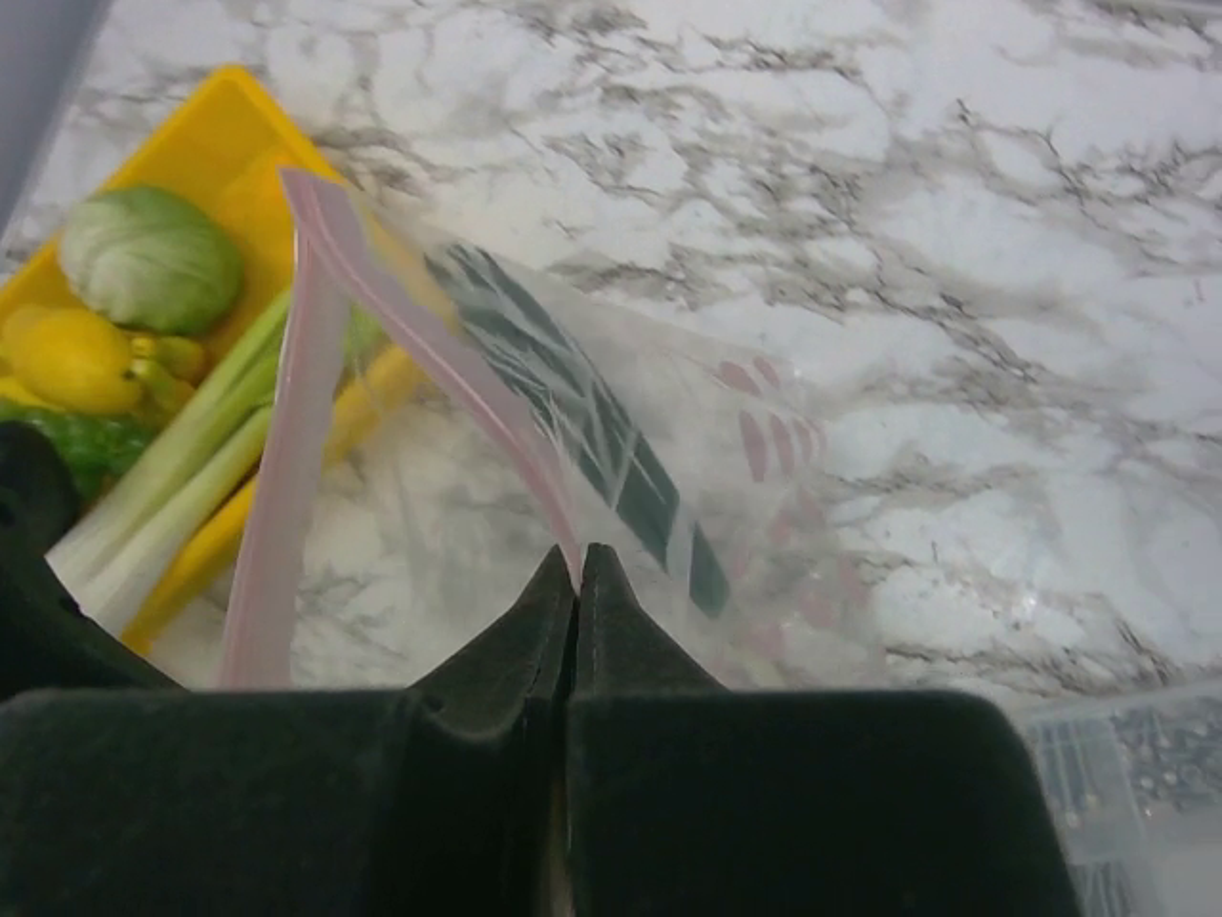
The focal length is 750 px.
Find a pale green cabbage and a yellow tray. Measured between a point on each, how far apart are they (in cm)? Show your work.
Pale green cabbage: at (146, 258), depth ≈ 44.7 cm
Yellow tray: at (218, 151), depth ≈ 51.5 cm
Offset across the image ≈ 9.3 cm
Depth offset = 51.5 − 44.7 = 6.8 cm
Total distance = √(offset across the image² + depth offset²) = √(9.3² + 6.8²) = 11.5 cm
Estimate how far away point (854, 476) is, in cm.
42.9
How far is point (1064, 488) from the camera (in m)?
0.405
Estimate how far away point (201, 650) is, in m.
0.500
